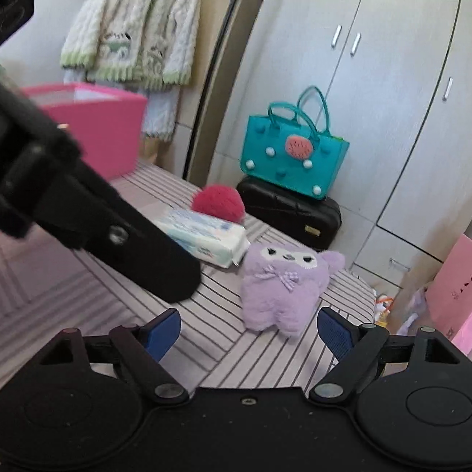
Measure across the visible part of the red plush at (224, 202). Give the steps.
True size ≈ 5.6 cm
Edge pixels: (196, 194), (244, 208)
Size in pixels = √((244 − 196)² + (208 − 194)²) = 50 px
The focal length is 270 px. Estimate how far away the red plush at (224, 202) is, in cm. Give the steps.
Depth = focal length × true size ÷ size in pixels = 270 × 5.6 ÷ 50 = 30.2 cm
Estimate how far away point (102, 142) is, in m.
0.27
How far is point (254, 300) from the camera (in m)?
0.19
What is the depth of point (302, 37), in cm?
72.4
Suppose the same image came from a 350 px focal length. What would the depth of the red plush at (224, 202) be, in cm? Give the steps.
Depth = focal length × true size ÷ size in pixels = 350 × 5.6 ÷ 50 = 39.2 cm
